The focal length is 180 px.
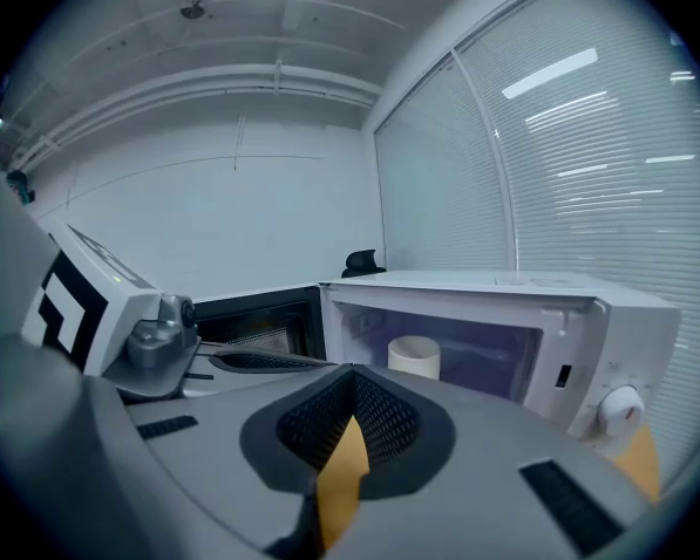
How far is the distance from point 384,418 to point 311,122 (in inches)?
100.16

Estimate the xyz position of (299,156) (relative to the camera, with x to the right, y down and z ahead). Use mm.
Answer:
(-546, -1338, 1660)

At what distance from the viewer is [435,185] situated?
3.433ft

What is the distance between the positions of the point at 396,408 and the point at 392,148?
1882 mm

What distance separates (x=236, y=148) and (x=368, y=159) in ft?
4.733

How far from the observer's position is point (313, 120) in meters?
1.673

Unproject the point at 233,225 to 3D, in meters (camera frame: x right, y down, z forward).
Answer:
(-1.111, -0.526, 1.491)

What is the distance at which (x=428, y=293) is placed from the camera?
0.597 feet

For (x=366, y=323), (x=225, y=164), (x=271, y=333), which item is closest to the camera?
(x=271, y=333)

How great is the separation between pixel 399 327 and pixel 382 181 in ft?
5.234

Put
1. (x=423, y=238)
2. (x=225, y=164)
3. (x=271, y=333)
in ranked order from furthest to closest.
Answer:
(x=225, y=164), (x=423, y=238), (x=271, y=333)

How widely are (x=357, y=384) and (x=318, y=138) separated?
7.740 ft

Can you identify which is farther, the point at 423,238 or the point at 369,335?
the point at 423,238

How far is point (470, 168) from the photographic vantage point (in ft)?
2.555

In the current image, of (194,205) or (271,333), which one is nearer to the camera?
(271,333)

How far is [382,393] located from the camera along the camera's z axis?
0.252 ft

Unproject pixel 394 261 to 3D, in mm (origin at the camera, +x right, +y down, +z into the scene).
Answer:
(413, -170, 1608)

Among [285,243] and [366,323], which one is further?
[285,243]

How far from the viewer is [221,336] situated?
20.5cm

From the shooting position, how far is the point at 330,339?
1.029 ft

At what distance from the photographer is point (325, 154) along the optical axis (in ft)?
5.724

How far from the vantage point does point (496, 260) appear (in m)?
0.743

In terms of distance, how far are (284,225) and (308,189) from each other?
468 millimetres
